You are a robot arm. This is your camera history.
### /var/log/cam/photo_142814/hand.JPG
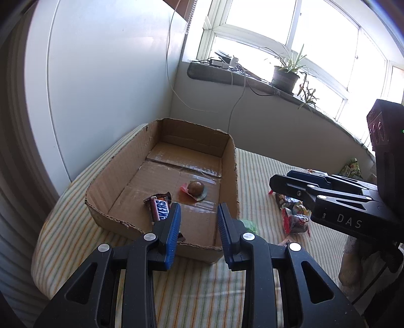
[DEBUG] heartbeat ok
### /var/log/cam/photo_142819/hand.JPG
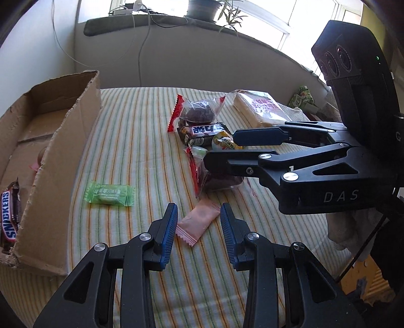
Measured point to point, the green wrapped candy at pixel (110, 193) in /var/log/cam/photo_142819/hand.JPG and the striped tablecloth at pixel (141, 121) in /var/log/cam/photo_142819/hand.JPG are 12.2 centimeters apart.
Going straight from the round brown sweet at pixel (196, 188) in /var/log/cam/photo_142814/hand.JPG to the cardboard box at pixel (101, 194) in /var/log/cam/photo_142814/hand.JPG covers 14.4 centimeters.
